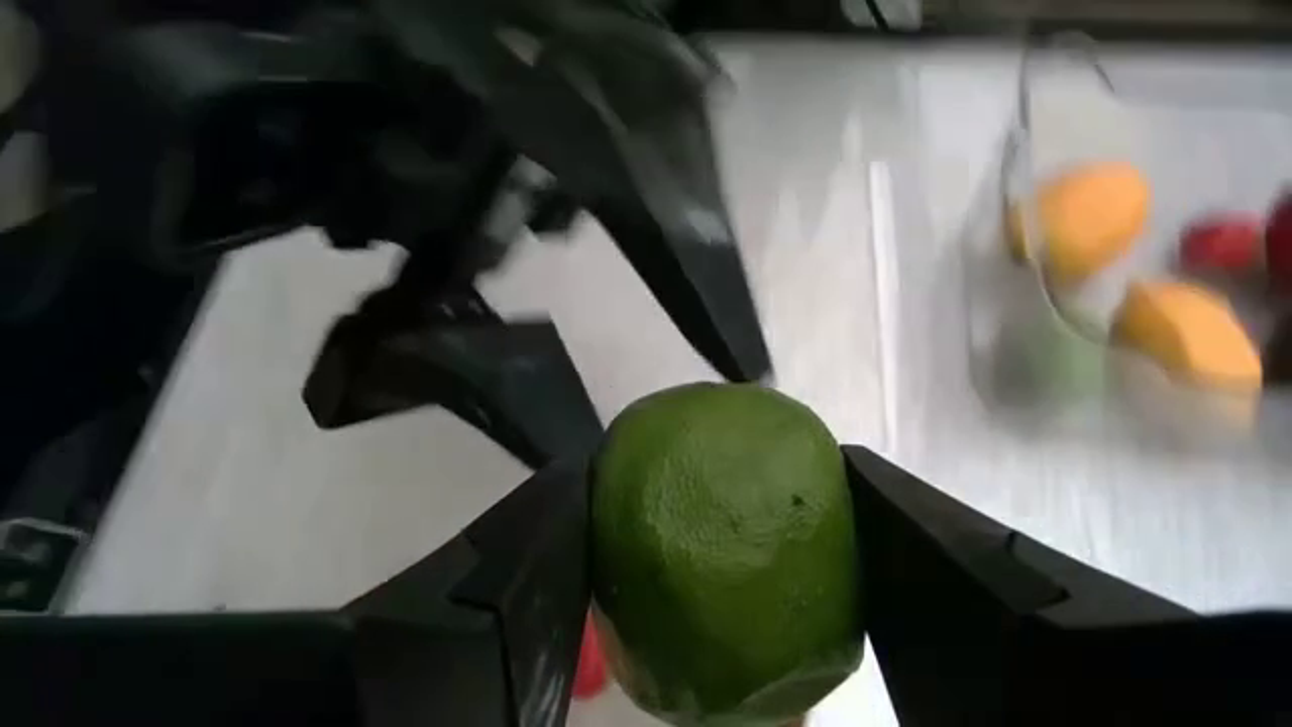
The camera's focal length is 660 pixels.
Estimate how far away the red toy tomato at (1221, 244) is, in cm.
36.5
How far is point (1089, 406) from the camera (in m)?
0.337
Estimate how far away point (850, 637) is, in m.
0.087
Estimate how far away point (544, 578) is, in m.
0.072
